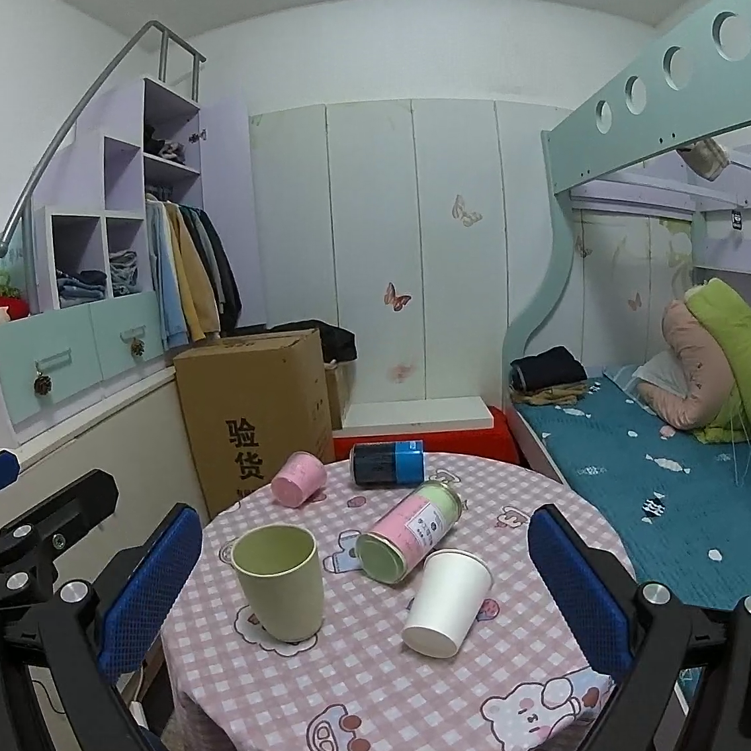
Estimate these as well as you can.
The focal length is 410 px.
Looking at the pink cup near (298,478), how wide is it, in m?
0.063 metres or so.

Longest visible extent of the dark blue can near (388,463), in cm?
Roughly 11.0 centimetres.

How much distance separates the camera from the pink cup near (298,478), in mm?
Depth: 581 millimetres.

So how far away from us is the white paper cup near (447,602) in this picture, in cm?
Around 31.5 centimetres.

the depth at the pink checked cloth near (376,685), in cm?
Approximately 28.9 centimetres.

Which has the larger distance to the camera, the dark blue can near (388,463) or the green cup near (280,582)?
The dark blue can is the more distant one.

